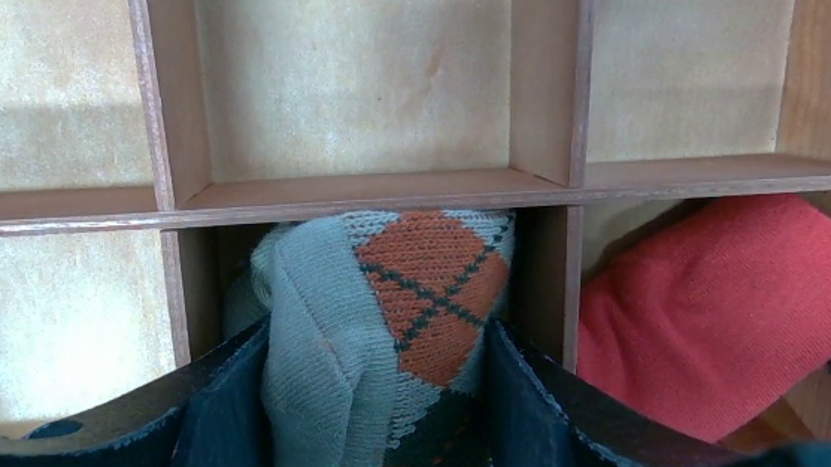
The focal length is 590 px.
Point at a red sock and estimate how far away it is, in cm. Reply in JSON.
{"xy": [704, 321], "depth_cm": 14.6}
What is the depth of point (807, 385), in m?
0.172
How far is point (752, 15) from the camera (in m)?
0.164
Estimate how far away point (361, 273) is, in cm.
11.0
